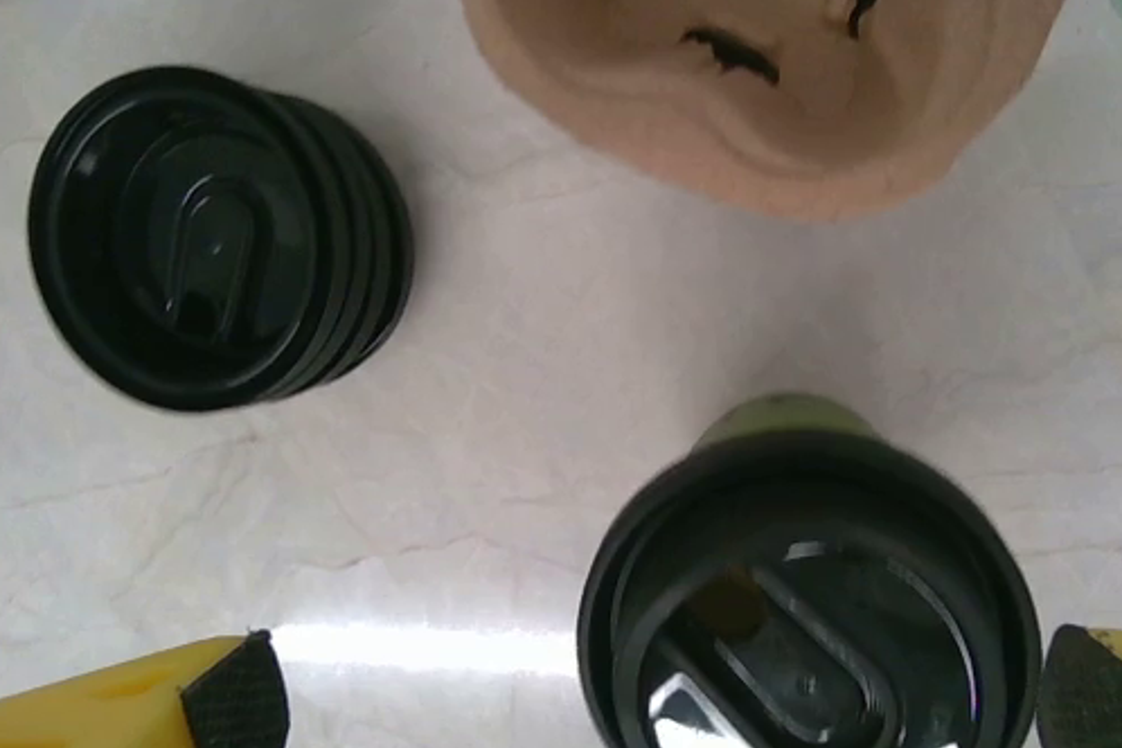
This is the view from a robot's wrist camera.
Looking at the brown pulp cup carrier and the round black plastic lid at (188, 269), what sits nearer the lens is the brown pulp cup carrier.
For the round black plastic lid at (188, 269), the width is 3.5 inches.
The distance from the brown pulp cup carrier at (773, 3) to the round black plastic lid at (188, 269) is 6.8 inches.
